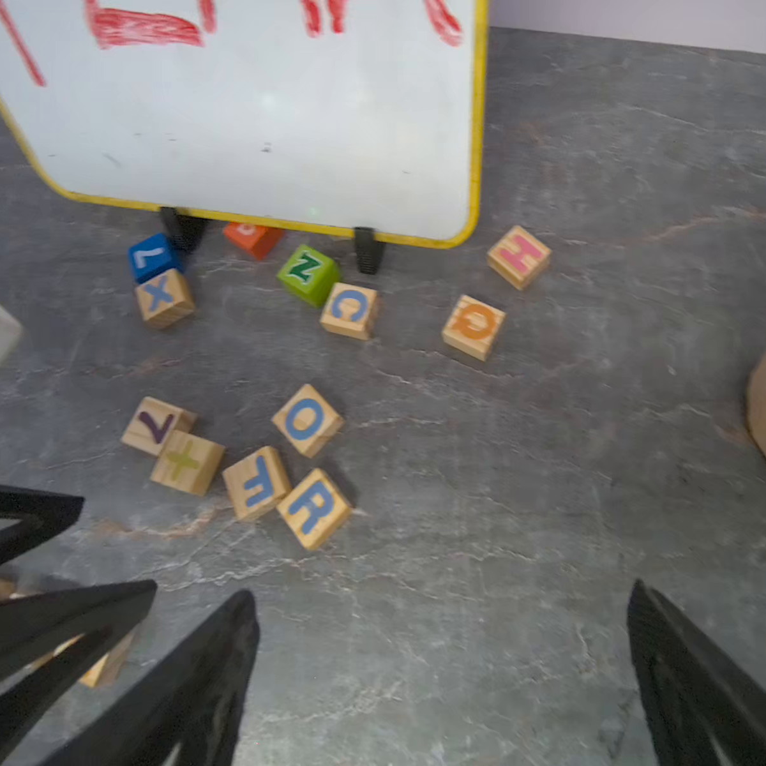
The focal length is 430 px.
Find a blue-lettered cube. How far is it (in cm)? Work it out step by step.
Position in the image: (256, 480)
Edge pixels: (229, 495), (286, 473)
Size in the image = √((286 − 229)² + (495 − 473)²) = 61 px
Physical size ≈ 3.5 cm
Distance from the camera = focal length × physical size ÷ size in the image = 430 × 3.5 ÷ 61 = 24.7 cm
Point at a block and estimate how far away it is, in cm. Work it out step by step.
Position in the image: (307, 421)
Edge pixels: (288, 401), (327, 441)
Size in the image = √((327 − 288)² + (441 − 401)²) = 56 px
Physical size ≈ 3.4 cm
Distance from the camera = focal length × physical size ÷ size in the image = 430 × 3.4 ÷ 56 = 26.1 cm
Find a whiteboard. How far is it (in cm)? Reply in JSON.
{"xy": [274, 113], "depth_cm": 25.5}
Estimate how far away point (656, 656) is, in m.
0.082
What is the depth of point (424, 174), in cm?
25.6
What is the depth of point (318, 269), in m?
0.289
